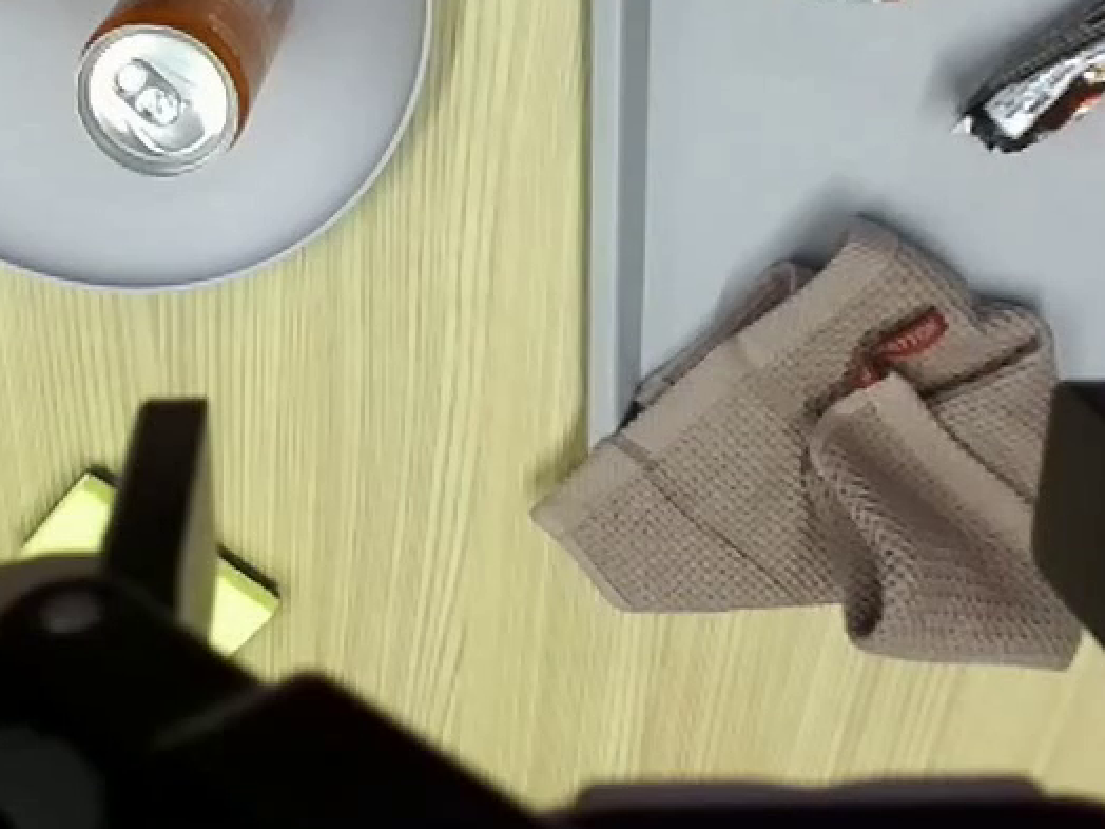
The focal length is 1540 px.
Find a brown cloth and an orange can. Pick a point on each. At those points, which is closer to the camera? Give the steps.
Brown cloth: pixel (817, 477), depth ≈ 60.2 cm
Orange can: pixel (180, 49), depth ≈ 48.2 cm
Compare the depths: 48.2 < 60.2
Closer to the camera: orange can
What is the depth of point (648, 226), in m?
0.600
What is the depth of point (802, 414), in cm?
60.6
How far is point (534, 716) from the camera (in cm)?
74.7
